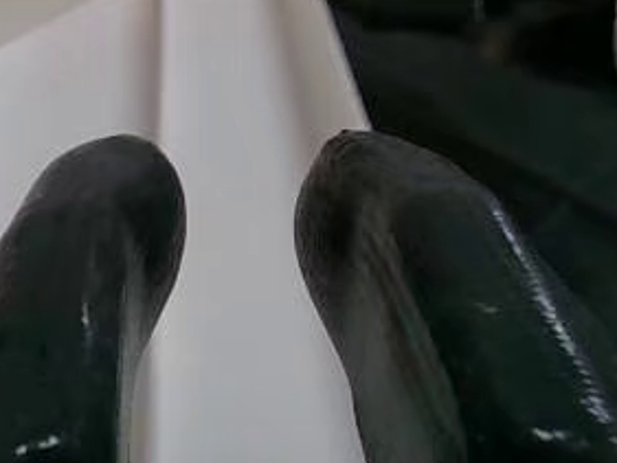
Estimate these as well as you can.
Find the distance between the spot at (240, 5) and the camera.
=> Approx. 10.7 in
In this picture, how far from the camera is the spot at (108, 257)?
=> Approx. 2.8 in
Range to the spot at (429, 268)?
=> Approx. 2.8 in
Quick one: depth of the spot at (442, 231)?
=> Approx. 2.9 in
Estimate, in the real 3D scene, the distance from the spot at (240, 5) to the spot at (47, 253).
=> Approx. 8.5 in
